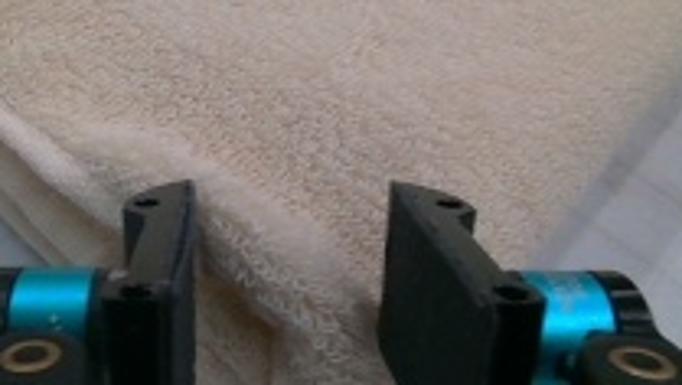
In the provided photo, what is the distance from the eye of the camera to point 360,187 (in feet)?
0.357

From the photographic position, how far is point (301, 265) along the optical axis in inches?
3.67

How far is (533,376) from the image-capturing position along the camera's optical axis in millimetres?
74

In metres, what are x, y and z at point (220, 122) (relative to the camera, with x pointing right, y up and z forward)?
(-0.019, 0.011, 0.109)

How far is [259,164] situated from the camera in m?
0.105

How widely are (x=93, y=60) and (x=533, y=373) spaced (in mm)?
79

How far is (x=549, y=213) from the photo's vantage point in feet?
0.406

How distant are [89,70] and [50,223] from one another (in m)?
0.026

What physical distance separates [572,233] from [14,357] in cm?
12.0

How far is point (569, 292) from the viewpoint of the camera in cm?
8.4

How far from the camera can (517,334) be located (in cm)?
7.2

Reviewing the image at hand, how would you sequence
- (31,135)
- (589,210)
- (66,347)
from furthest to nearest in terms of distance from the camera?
(589,210) → (31,135) → (66,347)

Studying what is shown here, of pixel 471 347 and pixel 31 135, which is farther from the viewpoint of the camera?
pixel 31 135

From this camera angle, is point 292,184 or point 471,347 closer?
point 471,347

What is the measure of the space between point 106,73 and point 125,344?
57mm

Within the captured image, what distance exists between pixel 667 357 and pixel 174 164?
0.206 feet

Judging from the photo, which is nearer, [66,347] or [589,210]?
[66,347]

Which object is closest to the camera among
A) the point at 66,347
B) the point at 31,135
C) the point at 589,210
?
the point at 66,347

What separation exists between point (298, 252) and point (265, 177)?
0.049 ft

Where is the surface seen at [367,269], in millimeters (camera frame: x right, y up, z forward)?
(3, -11, 100)

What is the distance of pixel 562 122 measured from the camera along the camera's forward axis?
13.9cm

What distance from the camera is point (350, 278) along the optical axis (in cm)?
9.7

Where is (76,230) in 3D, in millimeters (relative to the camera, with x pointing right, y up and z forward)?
(-38, -5, 98)
